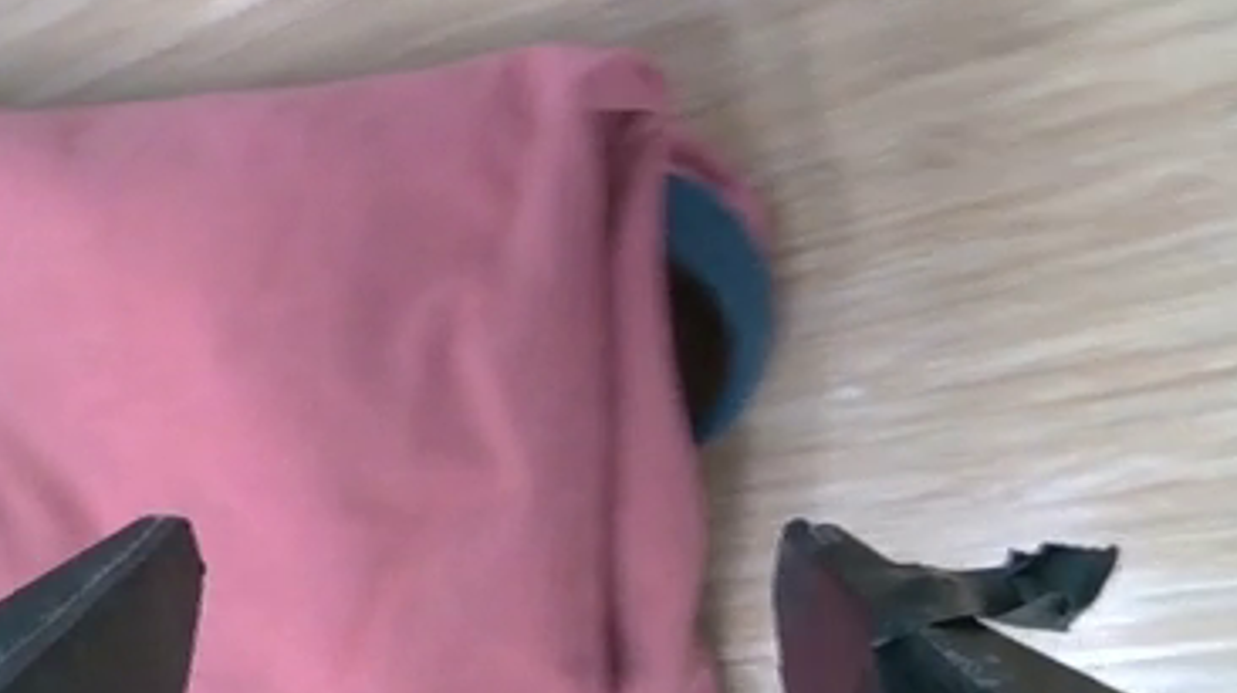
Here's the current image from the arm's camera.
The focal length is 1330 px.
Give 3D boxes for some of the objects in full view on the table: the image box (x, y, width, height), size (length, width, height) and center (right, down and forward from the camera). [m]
1. blue cup: [666, 172, 108, 271]; [0.046, 0.015, 0.019]; [0.019, -0.007, 0.235] m

